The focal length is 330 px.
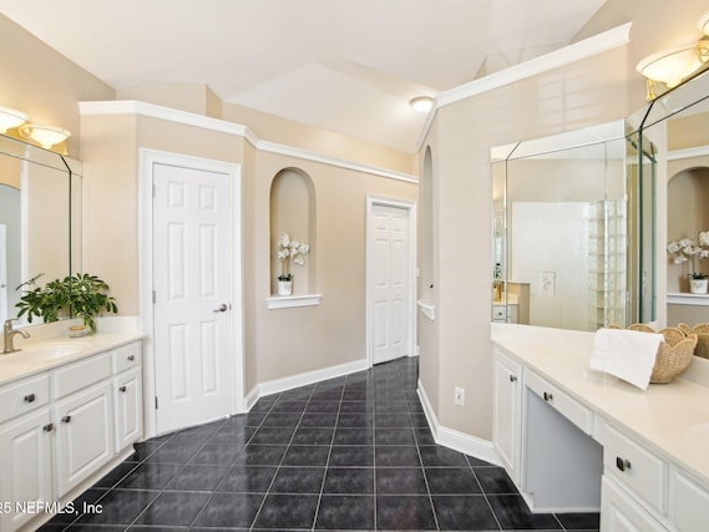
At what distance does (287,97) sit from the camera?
346cm

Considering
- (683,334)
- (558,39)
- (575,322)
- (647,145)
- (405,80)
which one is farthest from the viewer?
(405,80)

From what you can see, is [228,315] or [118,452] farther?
[228,315]

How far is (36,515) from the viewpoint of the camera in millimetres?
1661

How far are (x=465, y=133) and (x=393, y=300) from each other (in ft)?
8.50

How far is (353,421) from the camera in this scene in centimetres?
278

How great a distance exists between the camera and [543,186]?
81.7 inches

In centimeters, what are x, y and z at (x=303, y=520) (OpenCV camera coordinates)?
(-27, 133, 171)

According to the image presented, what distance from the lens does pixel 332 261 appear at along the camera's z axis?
12.6 feet

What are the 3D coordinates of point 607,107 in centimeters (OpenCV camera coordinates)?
(143, -89, 180)

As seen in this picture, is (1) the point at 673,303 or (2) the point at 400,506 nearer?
(1) the point at 673,303

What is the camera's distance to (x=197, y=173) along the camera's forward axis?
2749 mm

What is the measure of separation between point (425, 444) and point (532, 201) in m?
1.89

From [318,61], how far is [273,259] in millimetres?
2034

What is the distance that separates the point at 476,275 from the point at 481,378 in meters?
0.71

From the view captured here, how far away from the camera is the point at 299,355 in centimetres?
360

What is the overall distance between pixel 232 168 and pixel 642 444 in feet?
10.1

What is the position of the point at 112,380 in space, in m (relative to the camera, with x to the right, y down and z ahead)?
(-1.58, 0.75, 2.18)

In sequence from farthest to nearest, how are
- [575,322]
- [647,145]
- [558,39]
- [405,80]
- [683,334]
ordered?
[405,80] > [558,39] > [575,322] > [647,145] > [683,334]

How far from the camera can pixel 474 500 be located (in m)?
1.81

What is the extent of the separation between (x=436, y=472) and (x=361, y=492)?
1.68 ft

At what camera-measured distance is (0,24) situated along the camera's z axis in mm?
2044

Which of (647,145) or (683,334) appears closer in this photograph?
(683,334)
